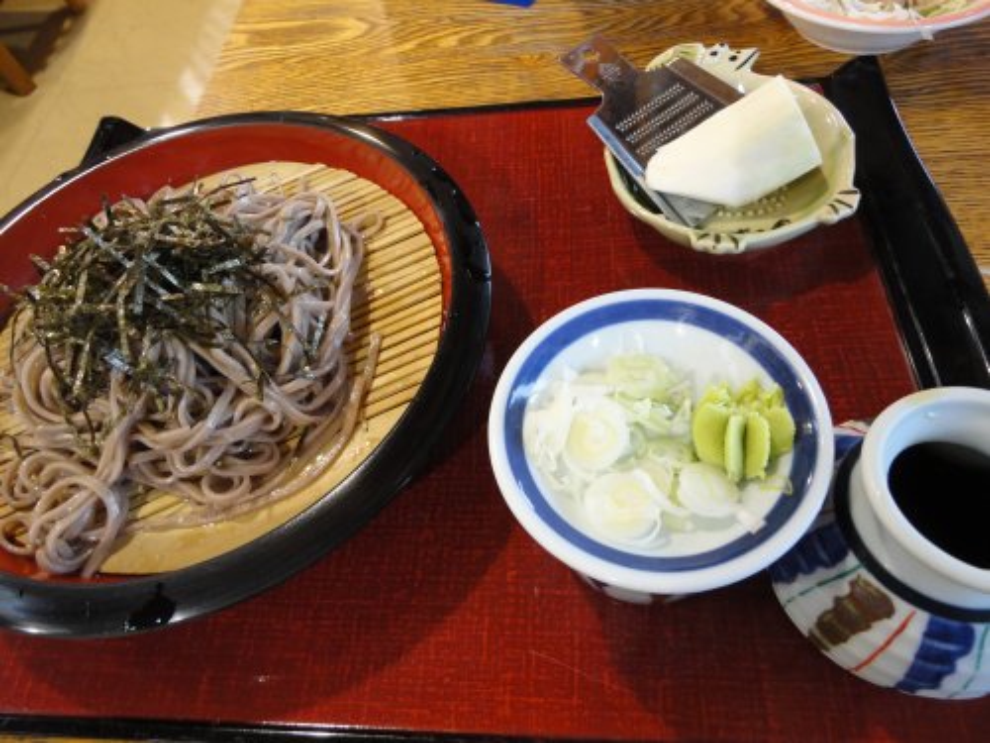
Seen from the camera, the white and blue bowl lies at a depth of three hundred fourteen millimetres.
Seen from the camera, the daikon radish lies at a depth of three hundred seventy-six millimetres.
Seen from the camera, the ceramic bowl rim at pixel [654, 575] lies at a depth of two hundred sixty-nine millimetres.
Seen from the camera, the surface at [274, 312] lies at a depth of three hundred seventy-two millimetres.
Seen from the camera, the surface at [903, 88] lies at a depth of four hundred forty-four millimetres.
